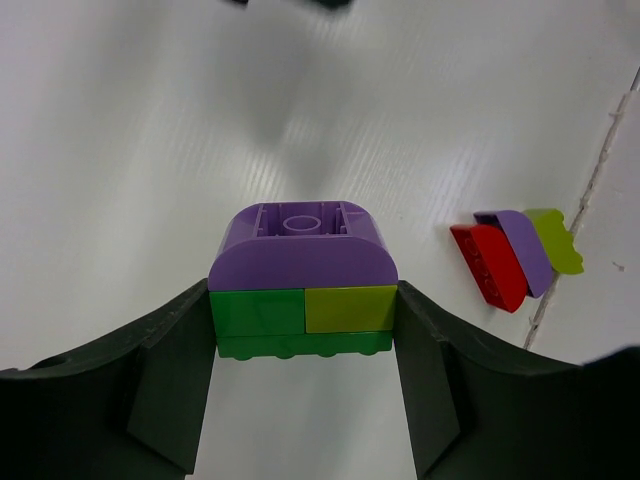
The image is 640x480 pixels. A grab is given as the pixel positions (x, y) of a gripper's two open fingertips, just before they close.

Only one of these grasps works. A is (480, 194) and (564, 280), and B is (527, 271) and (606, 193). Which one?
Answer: A

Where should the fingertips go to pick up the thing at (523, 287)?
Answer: [[511, 192], [534, 302]]

